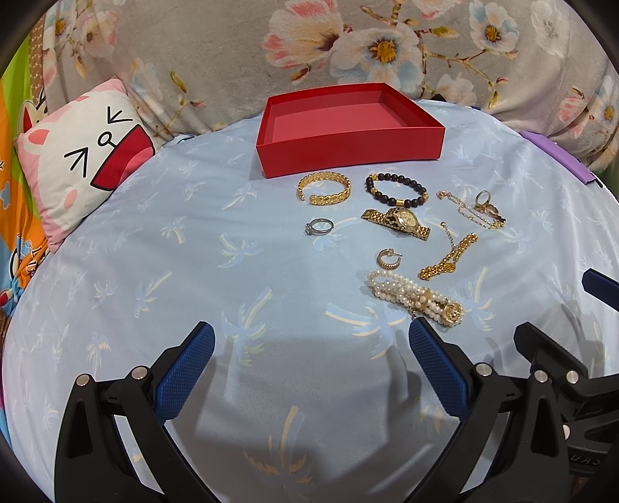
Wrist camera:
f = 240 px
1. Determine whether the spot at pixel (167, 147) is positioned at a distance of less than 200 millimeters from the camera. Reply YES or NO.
NO
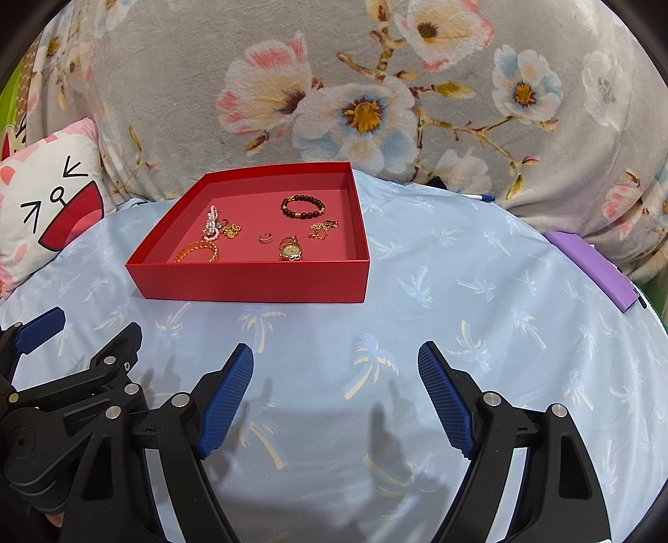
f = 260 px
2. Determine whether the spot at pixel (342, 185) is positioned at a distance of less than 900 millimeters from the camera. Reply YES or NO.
YES
